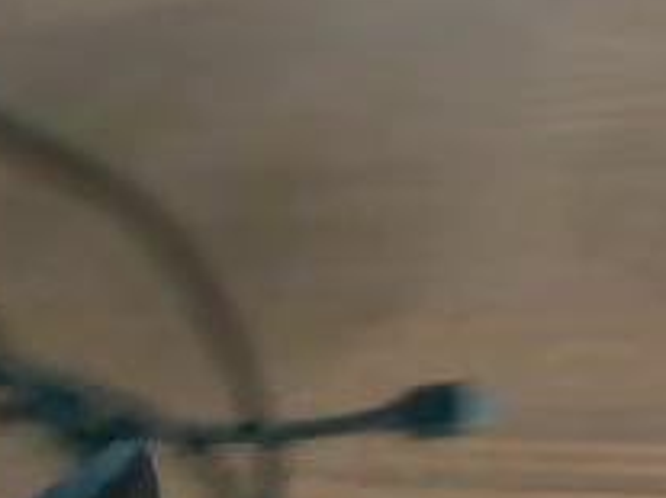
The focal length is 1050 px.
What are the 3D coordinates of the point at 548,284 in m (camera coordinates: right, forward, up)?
(0.088, 0.419, -0.014)

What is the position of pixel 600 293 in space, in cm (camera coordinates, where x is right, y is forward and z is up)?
(10.6, 40.8, -1.8)

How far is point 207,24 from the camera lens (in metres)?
0.553

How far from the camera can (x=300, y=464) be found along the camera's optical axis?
0.430 metres

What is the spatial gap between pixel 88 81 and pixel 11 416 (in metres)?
0.175

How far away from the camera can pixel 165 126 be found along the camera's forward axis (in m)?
0.533

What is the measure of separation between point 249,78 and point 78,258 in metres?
0.116

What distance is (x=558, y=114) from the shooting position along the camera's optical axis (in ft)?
1.471

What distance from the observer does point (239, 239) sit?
488mm

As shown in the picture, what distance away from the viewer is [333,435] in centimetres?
43.0

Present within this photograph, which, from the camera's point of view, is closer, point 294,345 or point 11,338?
point 294,345

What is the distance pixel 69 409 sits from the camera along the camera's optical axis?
48.5 centimetres

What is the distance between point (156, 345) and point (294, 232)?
0.250 feet

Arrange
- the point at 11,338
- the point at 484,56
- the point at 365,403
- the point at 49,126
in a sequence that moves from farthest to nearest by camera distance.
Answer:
the point at 49,126, the point at 11,338, the point at 484,56, the point at 365,403

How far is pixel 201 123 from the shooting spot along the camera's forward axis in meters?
0.526

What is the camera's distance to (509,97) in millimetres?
462

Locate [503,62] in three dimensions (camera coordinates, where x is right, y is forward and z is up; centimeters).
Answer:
(7.9, 47.1, 8.6)

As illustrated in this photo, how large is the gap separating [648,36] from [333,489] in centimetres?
23.4

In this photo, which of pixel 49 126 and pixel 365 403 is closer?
pixel 365 403

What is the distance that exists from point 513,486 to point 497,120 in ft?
0.526

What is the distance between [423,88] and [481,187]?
63mm

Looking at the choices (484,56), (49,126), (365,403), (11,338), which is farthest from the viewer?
(49,126)
